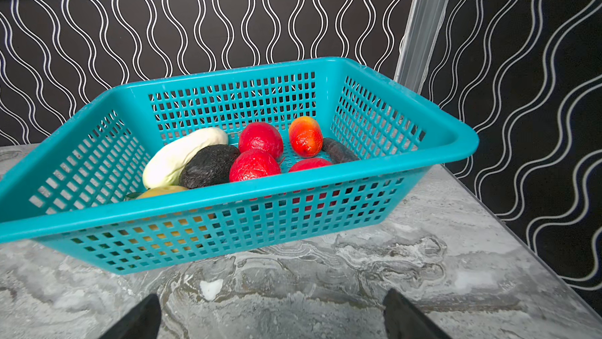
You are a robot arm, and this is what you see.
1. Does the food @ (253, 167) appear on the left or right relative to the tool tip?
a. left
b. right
a. left
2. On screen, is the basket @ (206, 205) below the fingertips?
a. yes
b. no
b. no
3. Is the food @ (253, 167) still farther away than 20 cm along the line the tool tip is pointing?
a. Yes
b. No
b. No
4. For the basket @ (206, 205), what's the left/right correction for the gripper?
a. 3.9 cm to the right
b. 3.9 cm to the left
b. 3.9 cm to the left
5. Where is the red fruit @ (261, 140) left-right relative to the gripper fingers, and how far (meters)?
0.012 m to the left
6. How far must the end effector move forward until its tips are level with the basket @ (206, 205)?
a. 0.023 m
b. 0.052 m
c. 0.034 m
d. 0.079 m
b. 0.052 m
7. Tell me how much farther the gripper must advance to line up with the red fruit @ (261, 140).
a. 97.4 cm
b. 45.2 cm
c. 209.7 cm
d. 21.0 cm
d. 21.0 cm
